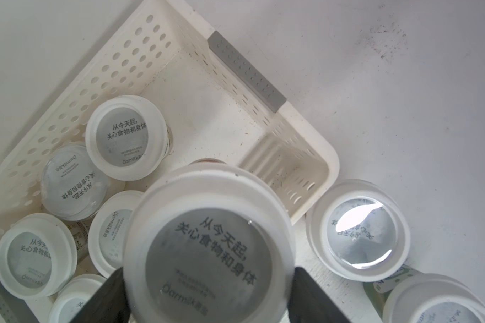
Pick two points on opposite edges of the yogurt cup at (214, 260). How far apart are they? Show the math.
Physical span ≈ 6.0 cm
Endpoints: (122, 260), (294, 260)
Span in pixels = 294 - 122 = 172 px
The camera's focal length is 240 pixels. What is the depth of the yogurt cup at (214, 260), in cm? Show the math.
Distance = focal length · physical span / span in pixels = 240 · 6.0 / 172 = 8.4 cm
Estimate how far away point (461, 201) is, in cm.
23.6
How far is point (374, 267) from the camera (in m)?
0.178
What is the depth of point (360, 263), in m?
0.182
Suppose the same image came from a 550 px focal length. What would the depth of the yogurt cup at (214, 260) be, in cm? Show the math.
Distance = focal length · physical span / span in pixels = 550 · 6.0 / 172 = 19.2 cm
